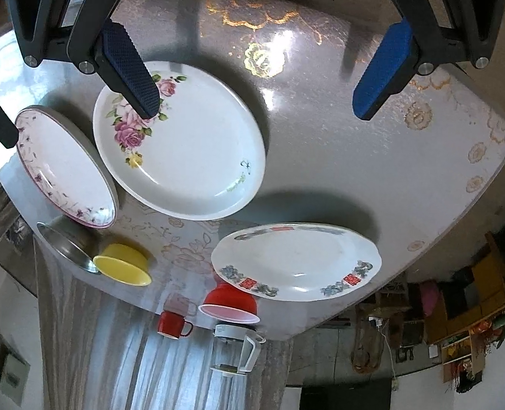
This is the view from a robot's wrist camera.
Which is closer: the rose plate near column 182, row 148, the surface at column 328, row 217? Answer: the rose plate near column 182, row 148
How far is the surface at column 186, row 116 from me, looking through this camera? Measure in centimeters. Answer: 16.9 cm
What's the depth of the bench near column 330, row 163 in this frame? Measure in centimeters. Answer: 18.5 cm
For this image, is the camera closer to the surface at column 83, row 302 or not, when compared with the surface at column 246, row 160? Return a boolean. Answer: false
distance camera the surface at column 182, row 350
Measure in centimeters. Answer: 151.3 cm
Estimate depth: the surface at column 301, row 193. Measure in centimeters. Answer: 21.4 cm
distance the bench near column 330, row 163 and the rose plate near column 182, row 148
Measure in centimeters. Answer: 12.7 cm
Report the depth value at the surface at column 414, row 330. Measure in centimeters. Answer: 172.6 cm
